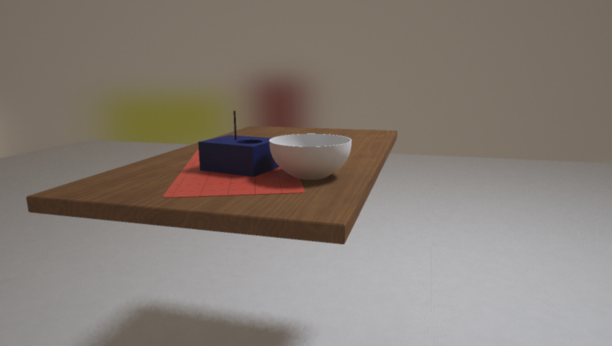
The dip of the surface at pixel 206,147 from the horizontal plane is 90 deg.
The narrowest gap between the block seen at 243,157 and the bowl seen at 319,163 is 15 millimetres.
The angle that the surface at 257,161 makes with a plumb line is 0 deg.
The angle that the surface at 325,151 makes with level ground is 85 deg.
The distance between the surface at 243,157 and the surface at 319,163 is 159 millimetres.
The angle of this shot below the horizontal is 13 deg.
